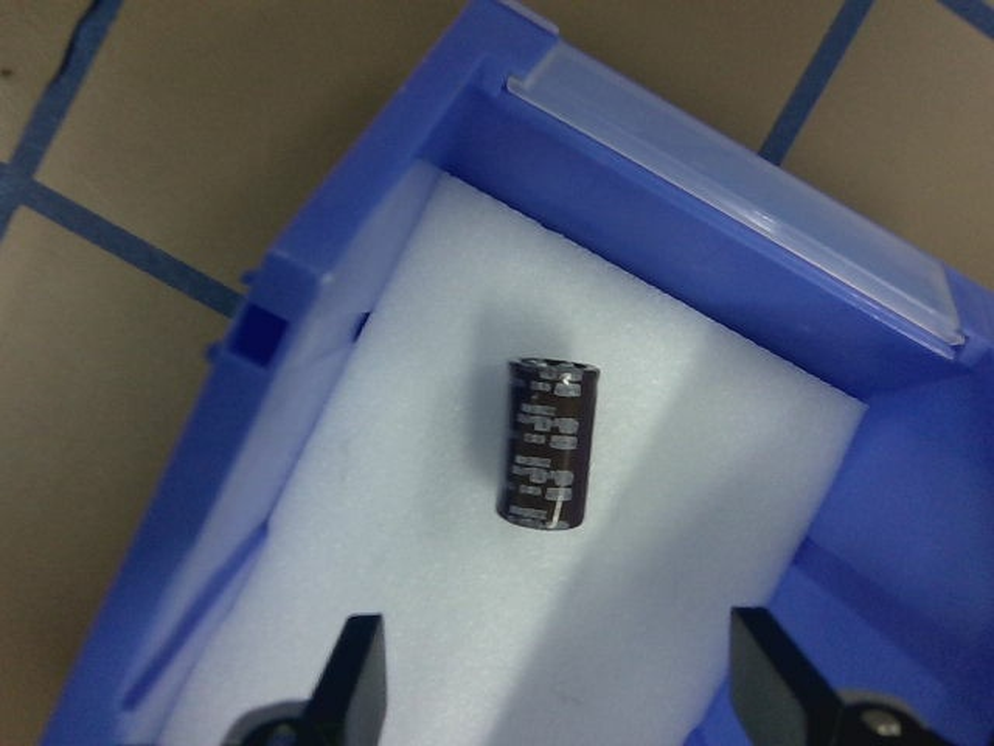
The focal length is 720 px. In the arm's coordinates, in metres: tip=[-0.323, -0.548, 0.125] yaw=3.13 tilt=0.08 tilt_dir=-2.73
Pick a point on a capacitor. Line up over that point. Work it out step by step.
Capacitor: at (553, 392)
Where the gripper would land: (515, 525)
Gap right in the image ≈ 0.013 m
Gap up in the image ≈ 0.046 m
Image right, in the arm's axes = (cos(yaw), sin(yaw)) = (cos(3.13), sin(3.13)) = (-1.000, 0.012)
Image up, in the arm's axes = (-sin(yaw), cos(yaw)) = (-0.012, -1.000)
Move = gap right × image right + gap up × image up = 0.013 × (-1.000, 0.012) + 0.046 × (-0.012, -1.000) = (-0.014, -0.046) m
New position = tip + move = (-0.323, -0.548) + (-0.014, -0.046) = (-0.337, -0.594) m
Distance to move = √((-0.014)² + (-0.046)²) = 0.048 m
Lined up to begin with (within 0.02 m)? 0.048 ≥ 0.02, so no
